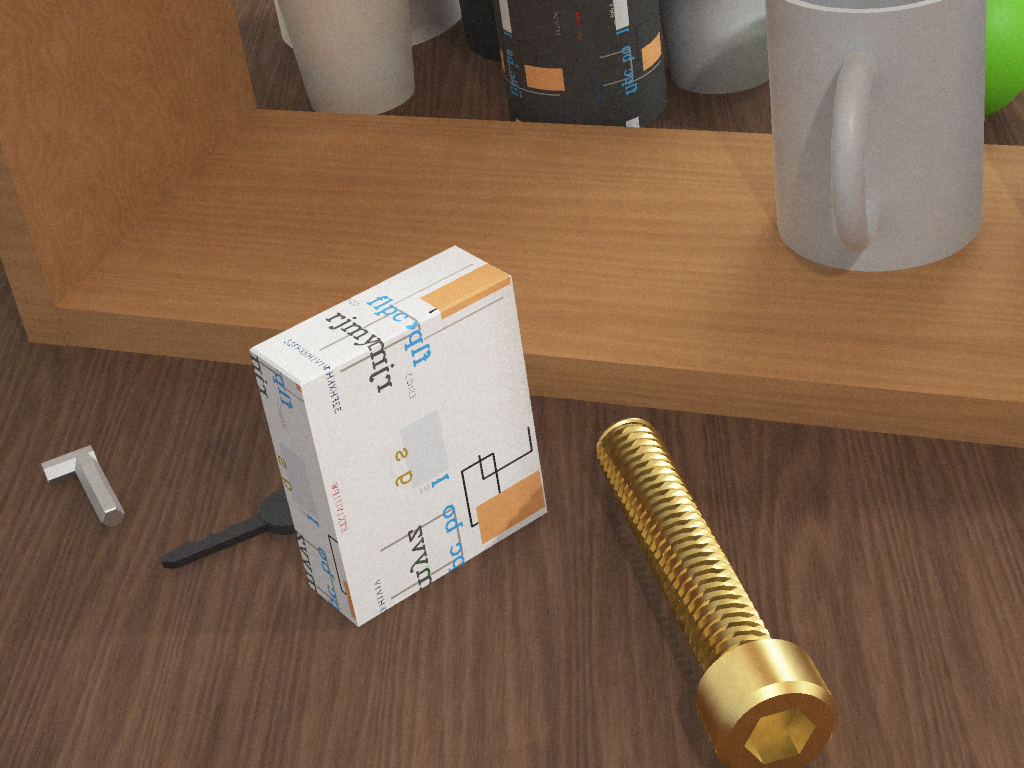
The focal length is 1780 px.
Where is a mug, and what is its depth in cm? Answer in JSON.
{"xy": [907, 128], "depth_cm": 55.8}
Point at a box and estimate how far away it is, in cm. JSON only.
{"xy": [403, 430], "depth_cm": 48.2}
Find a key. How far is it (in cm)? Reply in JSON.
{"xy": [237, 533], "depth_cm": 53.8}
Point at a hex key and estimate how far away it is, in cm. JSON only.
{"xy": [89, 480], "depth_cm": 56.5}
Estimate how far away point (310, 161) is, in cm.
71.1
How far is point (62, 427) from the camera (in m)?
0.605
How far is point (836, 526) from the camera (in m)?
0.509
